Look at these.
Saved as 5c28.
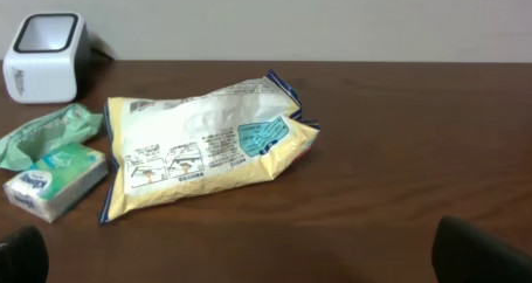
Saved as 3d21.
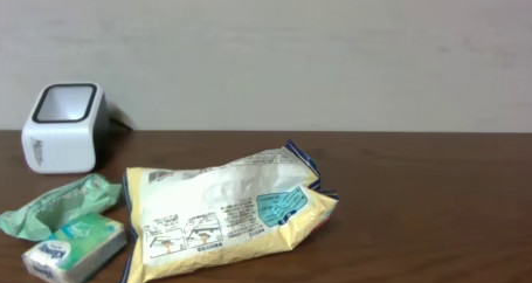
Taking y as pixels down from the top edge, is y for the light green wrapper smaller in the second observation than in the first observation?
no
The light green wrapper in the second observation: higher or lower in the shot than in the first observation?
lower
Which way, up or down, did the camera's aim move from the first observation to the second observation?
up
